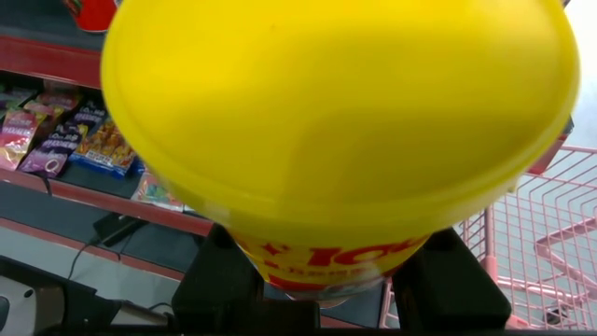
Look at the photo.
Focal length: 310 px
### The surface at [59, 235] or the surface at [111, 307], which one's closer?
A) the surface at [111, 307]
B) the surface at [59, 235]
A) the surface at [111, 307]

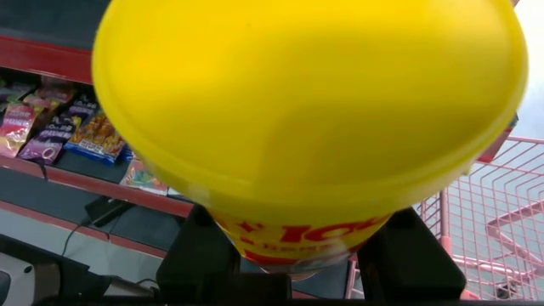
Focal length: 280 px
### The surface at [76, 164] or the surface at [91, 287], which one's closer?
A) the surface at [76, 164]
B) the surface at [91, 287]
B) the surface at [91, 287]

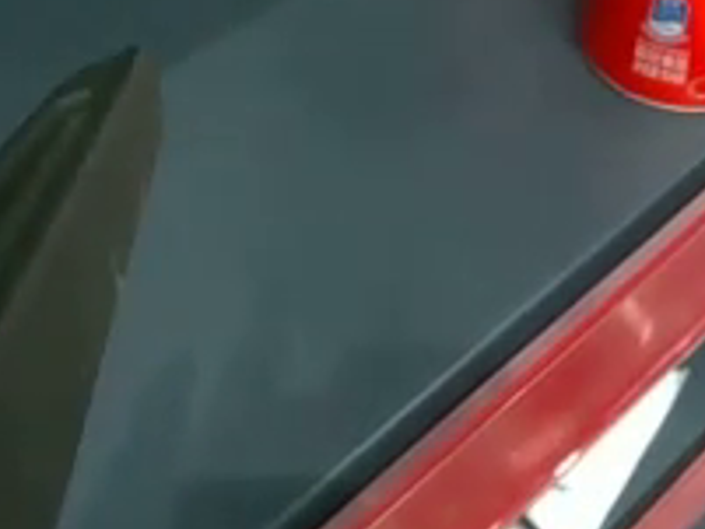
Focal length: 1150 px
### The surface at [678, 523] or the surface at [278, 415], which one's closer?
A) the surface at [278, 415]
B) the surface at [678, 523]
A) the surface at [278, 415]

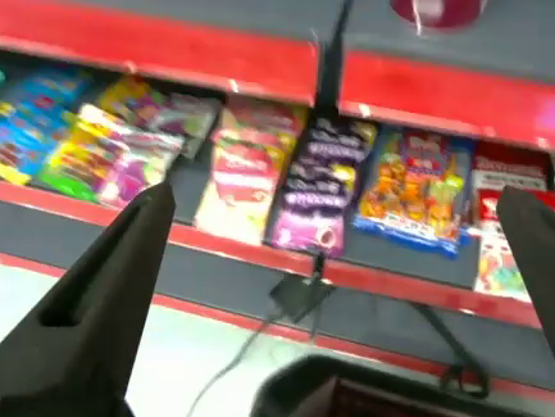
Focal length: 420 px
### The surface at [21, 153] or the surface at [172, 266], which one's closer?
A) the surface at [21, 153]
B) the surface at [172, 266]
A) the surface at [21, 153]

